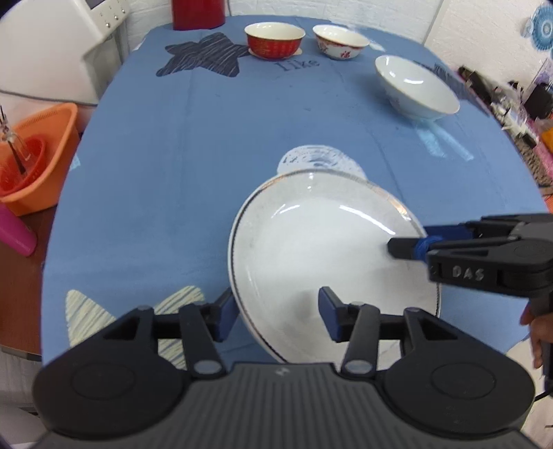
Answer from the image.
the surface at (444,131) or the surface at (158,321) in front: The surface at (158,321).
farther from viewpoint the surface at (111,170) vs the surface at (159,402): The surface at (111,170).
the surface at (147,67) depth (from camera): 0.36 metres.
